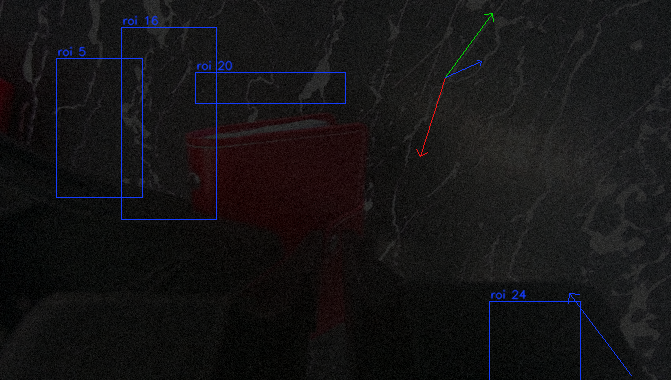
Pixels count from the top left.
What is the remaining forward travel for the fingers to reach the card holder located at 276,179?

0.9 cm

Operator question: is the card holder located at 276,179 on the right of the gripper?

no

